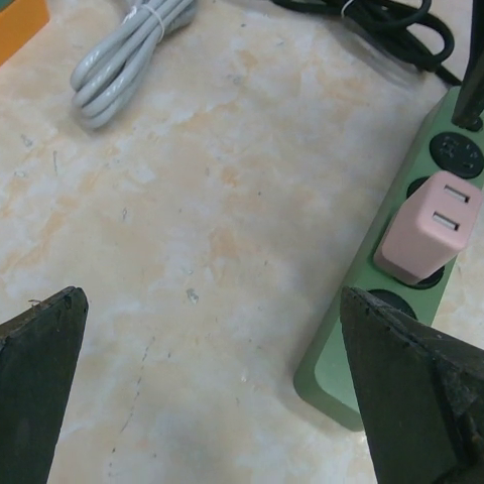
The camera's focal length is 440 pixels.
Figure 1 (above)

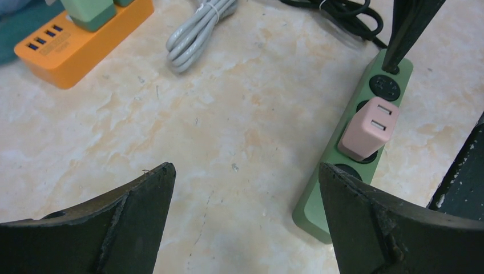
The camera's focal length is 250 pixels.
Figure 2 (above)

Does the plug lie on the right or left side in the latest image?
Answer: right
